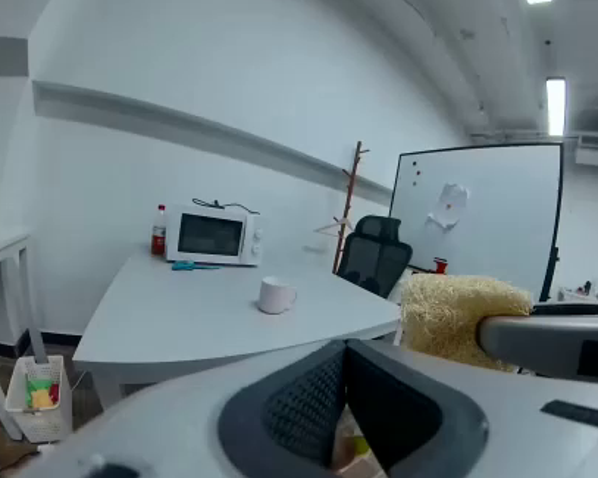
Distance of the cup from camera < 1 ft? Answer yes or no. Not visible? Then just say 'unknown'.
no

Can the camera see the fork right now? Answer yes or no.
no

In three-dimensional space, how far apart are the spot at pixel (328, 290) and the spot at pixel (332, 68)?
5.3 ft

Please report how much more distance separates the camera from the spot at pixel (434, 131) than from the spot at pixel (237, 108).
3.4 ft

